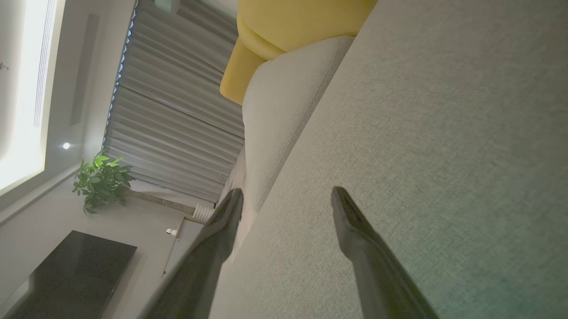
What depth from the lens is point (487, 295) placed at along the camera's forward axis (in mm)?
103

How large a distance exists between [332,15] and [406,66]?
0.43 metres

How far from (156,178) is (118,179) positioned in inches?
33.18

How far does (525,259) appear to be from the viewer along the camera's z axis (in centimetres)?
9.5

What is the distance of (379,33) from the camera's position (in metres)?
0.28

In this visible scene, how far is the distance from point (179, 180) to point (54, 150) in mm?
1713

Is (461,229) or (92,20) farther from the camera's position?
(92,20)

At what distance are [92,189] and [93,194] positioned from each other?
91 mm

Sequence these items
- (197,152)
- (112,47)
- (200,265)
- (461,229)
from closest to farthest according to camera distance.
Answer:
(200,265) → (461,229) → (112,47) → (197,152)

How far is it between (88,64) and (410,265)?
4103 millimetres

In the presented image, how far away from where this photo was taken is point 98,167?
9.756 ft

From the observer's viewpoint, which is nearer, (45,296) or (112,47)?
(45,296)

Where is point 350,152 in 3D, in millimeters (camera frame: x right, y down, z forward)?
(69, -26, 228)

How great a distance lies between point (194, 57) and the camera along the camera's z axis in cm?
317.5

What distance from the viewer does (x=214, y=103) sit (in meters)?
3.50

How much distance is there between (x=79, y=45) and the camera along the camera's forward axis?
2.51m

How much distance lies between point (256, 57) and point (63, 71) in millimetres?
2309

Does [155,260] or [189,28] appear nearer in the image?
[155,260]

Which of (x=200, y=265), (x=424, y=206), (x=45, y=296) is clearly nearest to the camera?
(x=200, y=265)

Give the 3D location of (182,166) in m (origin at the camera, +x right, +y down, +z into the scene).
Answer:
(-1.806, -0.194, 3.863)

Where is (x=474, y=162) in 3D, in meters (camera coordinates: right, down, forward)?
(0.111, -0.009, 0.125)

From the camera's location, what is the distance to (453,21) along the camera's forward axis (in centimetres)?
17.2

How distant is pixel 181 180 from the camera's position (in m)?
3.97
